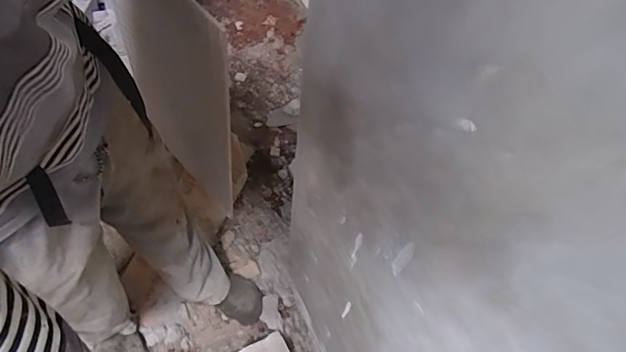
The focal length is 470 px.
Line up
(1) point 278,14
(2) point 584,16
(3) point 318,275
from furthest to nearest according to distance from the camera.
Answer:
(1) point 278,14
(3) point 318,275
(2) point 584,16

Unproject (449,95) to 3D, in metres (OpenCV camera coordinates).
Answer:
(0.086, -0.052, 0.314)

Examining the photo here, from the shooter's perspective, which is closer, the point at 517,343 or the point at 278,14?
the point at 517,343

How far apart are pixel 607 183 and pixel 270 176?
1.136 m

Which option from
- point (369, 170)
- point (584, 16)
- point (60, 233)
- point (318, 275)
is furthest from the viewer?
point (318, 275)

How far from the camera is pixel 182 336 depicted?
1.142 meters

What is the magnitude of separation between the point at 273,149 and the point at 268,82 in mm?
249

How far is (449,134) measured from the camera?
1.084ft

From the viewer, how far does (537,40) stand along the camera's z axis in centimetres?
23.7

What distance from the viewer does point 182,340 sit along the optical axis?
1.139m

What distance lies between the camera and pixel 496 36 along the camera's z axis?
260 millimetres

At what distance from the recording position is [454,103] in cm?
31.3

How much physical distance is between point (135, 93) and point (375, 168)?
0.403 metres

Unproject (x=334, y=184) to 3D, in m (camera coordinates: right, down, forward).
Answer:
(0.024, 0.011, 0.583)

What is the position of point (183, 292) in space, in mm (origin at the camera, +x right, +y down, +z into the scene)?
(-305, 272, 1086)

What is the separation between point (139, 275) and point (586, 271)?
1.113 m

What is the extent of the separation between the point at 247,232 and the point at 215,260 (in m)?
0.145

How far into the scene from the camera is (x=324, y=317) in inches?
36.46

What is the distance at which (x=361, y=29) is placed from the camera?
0.386 m

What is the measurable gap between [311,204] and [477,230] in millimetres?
384

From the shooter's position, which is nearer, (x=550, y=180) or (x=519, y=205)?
(x=550, y=180)

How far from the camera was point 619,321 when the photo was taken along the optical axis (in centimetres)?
25.6

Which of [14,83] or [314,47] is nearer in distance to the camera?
[14,83]
